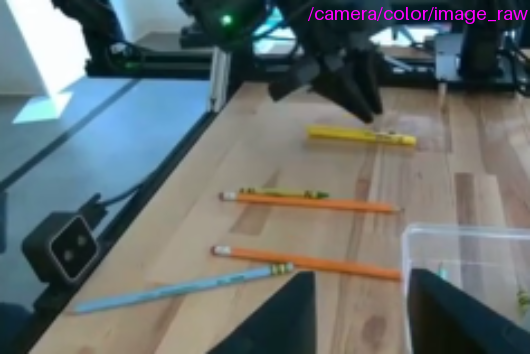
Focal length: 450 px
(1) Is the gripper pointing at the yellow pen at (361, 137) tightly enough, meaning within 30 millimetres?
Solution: No.
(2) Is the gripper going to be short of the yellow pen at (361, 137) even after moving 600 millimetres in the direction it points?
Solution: No.
